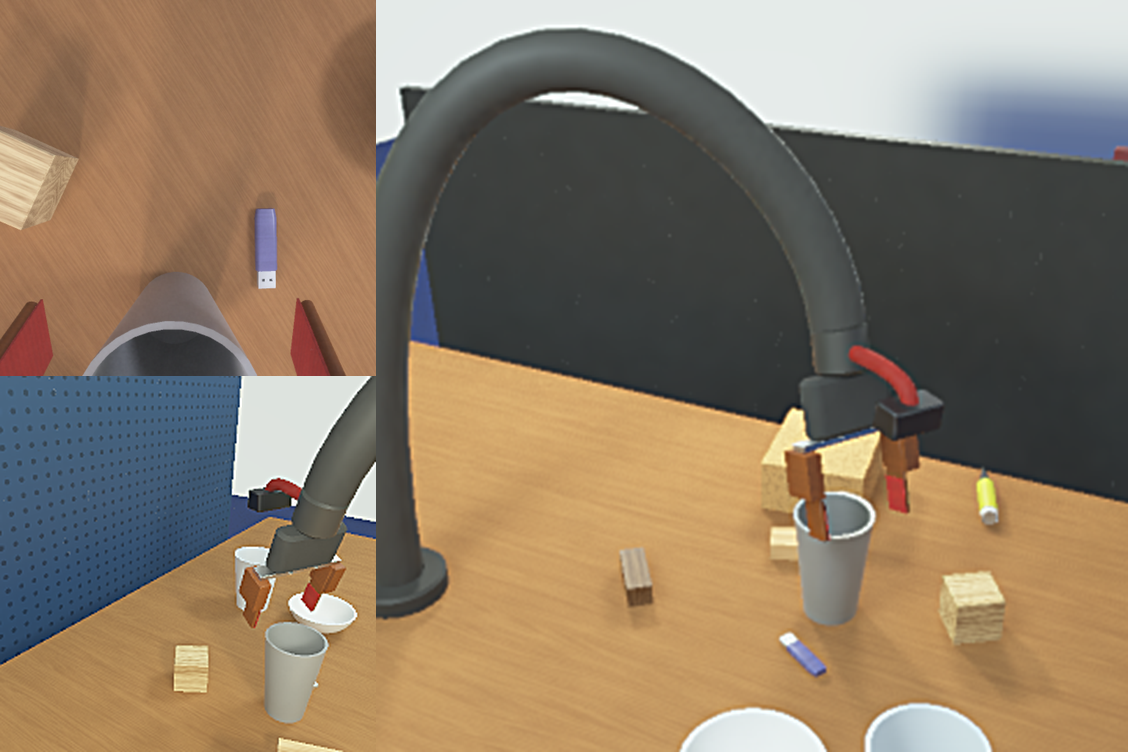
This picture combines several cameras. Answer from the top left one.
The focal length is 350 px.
the cup depth along approach from the gripper tips: 3.4 inches
the block forward offset from the fingertips along the tool axis: 3.2 inches
sensor-to-plug distance: 9.2 inches
side offset from the gripper to the block: left by 3.5 inches
required lateral move for the plug: right
